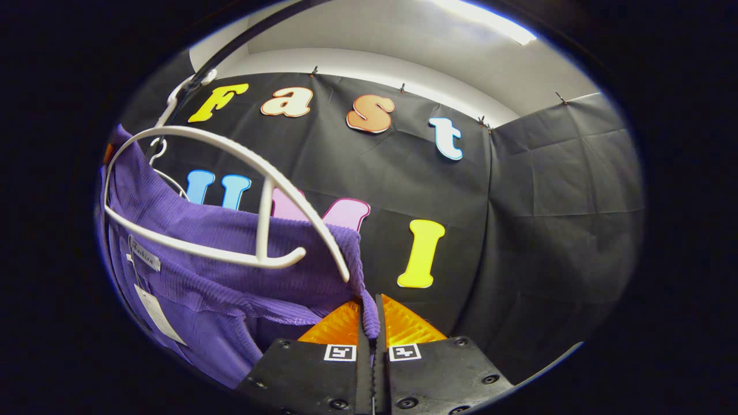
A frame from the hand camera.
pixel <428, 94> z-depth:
91 cm.
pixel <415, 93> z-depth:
85 cm.
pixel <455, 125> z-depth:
85 cm.
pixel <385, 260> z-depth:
64 cm.
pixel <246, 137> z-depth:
56 cm.
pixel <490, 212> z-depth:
82 cm.
